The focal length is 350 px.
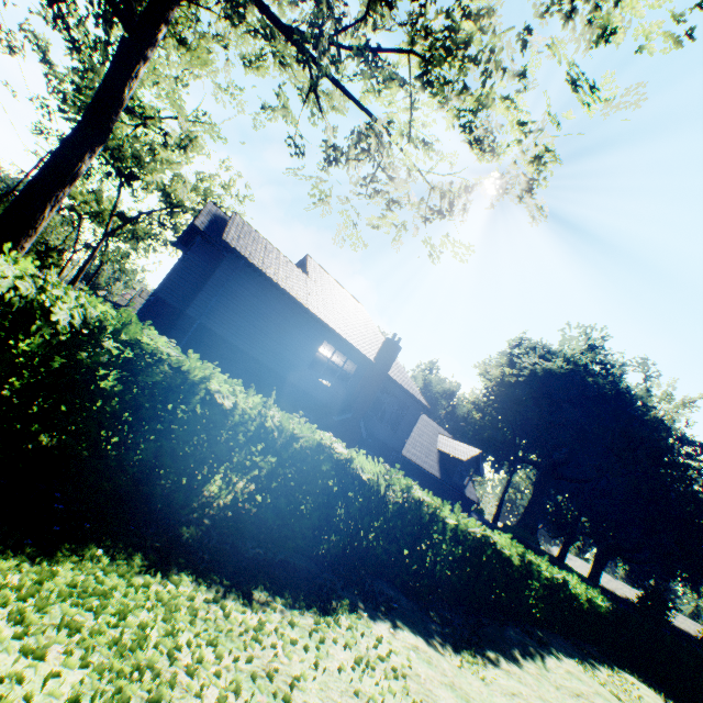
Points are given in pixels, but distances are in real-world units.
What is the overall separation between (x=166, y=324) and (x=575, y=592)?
71.2 ft

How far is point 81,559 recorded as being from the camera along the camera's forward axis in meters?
3.79

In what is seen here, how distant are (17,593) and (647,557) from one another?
7381 cm

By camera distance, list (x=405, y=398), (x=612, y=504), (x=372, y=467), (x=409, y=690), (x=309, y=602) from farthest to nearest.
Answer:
(x=612, y=504), (x=405, y=398), (x=372, y=467), (x=309, y=602), (x=409, y=690)

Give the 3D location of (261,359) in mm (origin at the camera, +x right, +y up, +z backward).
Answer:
(-4266, -393, -16750)

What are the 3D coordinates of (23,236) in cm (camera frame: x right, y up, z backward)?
(-545, 191, -585)

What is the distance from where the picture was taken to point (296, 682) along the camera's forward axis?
3850 mm

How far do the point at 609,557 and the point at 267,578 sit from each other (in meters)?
69.3

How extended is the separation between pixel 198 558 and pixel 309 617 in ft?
6.13

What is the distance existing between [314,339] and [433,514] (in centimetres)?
1081

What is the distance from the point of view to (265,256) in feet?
56.8

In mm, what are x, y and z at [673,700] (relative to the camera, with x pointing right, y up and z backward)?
(14396, -15573, -15695)

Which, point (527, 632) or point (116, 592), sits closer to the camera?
point (116, 592)

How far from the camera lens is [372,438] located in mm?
21203

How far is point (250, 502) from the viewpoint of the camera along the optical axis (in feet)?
22.8

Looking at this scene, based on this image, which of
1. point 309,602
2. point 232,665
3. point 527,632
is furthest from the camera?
point 527,632

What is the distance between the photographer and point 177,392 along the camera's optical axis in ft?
19.1

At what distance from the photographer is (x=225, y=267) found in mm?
15359

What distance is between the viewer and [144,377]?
5617 mm

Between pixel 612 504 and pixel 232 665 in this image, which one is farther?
pixel 612 504

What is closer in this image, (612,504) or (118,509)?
(118,509)

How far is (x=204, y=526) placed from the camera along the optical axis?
20.4 ft

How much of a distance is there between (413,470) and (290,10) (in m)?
22.8
